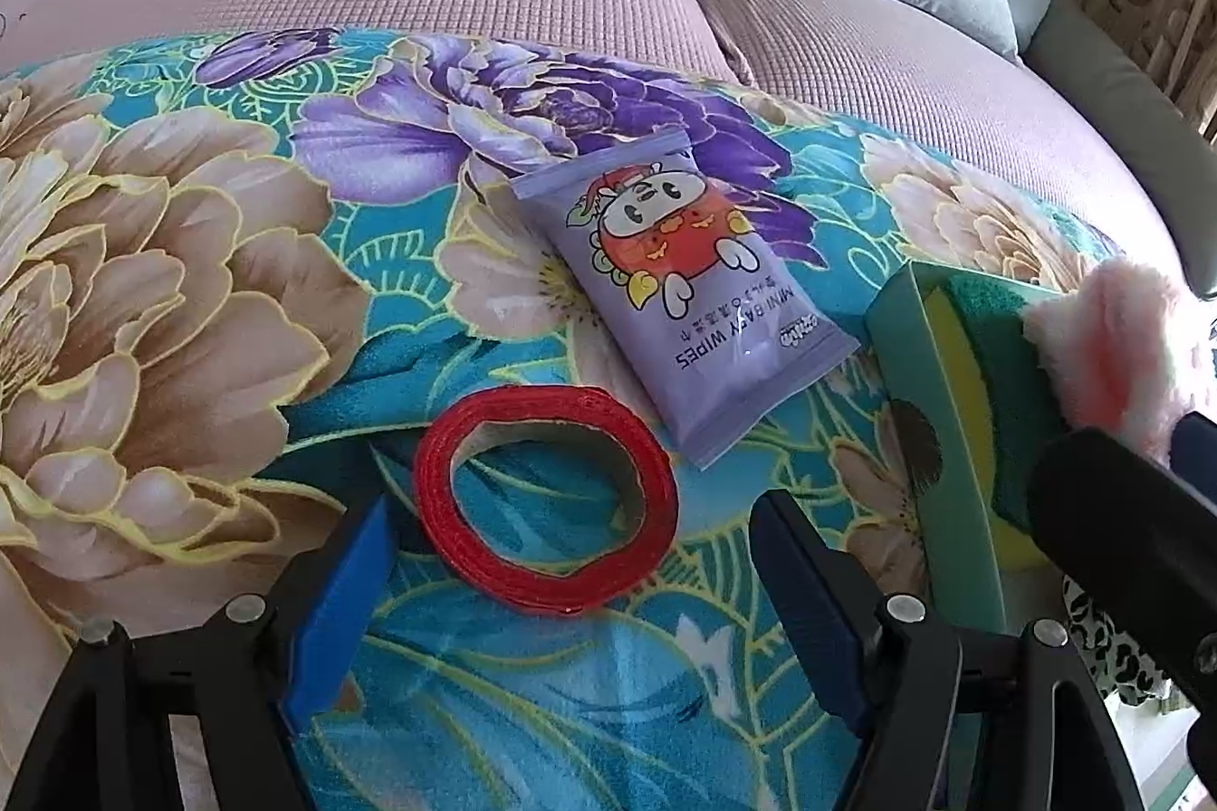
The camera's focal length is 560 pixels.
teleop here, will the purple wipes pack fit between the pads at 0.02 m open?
no
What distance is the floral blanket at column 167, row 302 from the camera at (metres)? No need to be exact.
0.14 m
